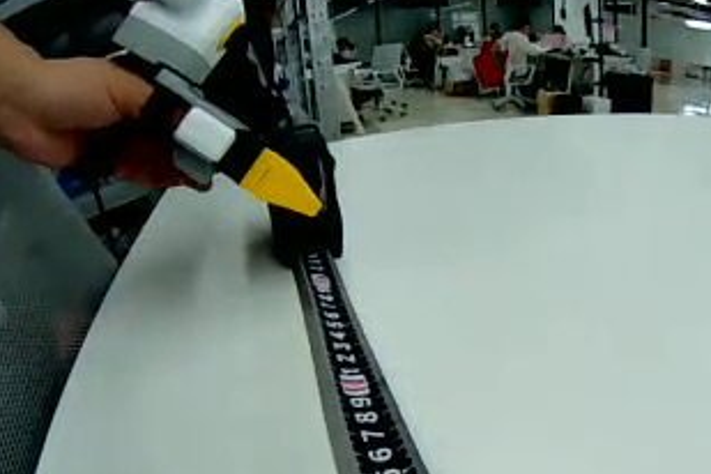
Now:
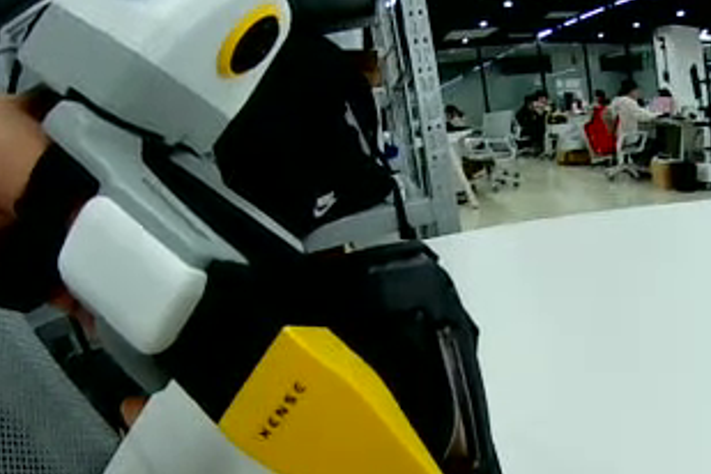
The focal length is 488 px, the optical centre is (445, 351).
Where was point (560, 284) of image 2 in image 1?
[398, 165]
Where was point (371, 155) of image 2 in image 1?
[268, 86]
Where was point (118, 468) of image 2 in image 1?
[125, 274]
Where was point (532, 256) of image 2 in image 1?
[385, 152]
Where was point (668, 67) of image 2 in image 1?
[565, 5]
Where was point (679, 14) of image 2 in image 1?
out of view
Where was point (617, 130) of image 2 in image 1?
[506, 62]
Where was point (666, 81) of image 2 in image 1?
[562, 18]
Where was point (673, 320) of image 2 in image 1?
[461, 179]
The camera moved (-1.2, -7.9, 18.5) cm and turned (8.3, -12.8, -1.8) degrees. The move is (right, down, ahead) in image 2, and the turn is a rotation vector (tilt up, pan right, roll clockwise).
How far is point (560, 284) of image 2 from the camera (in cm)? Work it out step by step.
In image 1: (398, 165)
Lens distortion: too large to triangulate
Depth by eye ≈ 33.0 cm
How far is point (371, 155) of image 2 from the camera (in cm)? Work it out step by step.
In image 1: (268, 86)
Lens distortion: too large to triangulate
Depth by eye ≈ 99.6 cm
